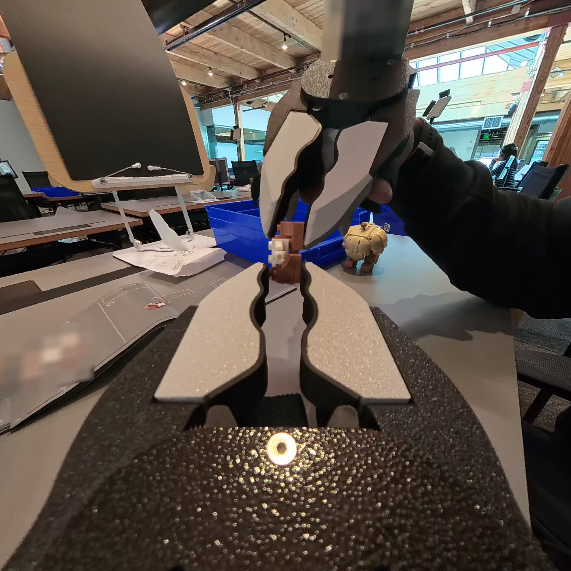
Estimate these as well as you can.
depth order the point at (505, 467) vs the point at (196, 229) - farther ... The point at (196, 229)
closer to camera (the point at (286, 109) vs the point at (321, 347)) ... The point at (321, 347)
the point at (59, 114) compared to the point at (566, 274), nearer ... The point at (566, 274)
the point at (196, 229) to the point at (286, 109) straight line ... 81.4 inches
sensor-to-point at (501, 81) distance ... 184.1 inches
